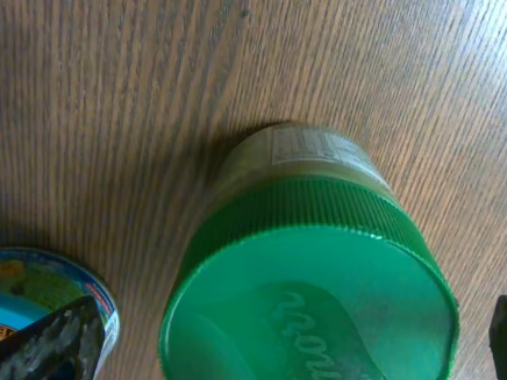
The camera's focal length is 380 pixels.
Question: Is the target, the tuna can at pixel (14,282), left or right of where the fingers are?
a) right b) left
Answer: b) left

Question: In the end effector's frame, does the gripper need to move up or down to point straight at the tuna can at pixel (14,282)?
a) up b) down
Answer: b) down

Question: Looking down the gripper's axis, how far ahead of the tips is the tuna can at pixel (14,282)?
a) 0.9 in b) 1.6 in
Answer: b) 1.6 in

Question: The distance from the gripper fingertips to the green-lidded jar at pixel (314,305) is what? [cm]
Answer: 2.1 cm.

